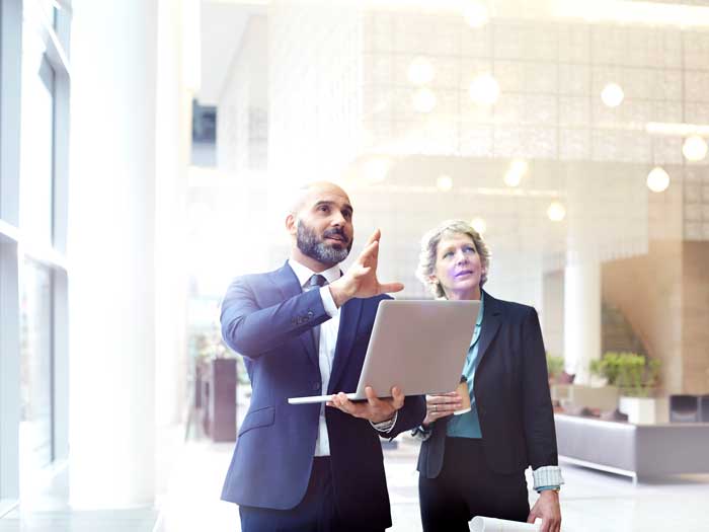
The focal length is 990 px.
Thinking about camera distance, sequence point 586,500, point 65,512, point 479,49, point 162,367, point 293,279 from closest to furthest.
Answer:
point 293,279
point 65,512
point 586,500
point 479,49
point 162,367

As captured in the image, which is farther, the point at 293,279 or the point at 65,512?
the point at 65,512

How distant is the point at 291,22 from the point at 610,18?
377cm

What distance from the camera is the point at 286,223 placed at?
2.34 meters

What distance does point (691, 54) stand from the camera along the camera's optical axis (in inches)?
422

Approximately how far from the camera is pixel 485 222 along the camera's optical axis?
1198 centimetres

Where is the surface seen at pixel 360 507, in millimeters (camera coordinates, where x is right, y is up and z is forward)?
(13, -543, 2225)

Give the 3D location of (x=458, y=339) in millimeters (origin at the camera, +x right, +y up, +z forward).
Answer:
(234, -167, 2223)

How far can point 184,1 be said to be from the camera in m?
15.3

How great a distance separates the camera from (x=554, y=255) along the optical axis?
12.9 meters

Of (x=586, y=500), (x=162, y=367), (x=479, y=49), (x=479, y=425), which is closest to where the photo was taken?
(x=479, y=425)

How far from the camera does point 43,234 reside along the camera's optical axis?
869 centimetres

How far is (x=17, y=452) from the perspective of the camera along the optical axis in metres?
6.37

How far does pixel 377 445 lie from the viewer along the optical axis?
2326mm

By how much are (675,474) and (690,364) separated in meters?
5.73

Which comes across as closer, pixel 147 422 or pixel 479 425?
pixel 479 425

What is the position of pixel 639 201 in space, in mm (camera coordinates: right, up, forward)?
(3435, 781, 11891)

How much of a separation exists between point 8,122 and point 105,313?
60.0 inches

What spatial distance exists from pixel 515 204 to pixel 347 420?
10.1 m

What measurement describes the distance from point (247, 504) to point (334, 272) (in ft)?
1.86

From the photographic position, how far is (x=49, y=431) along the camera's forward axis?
9094 millimetres

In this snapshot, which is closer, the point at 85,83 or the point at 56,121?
the point at 85,83

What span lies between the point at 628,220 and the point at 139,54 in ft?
25.9
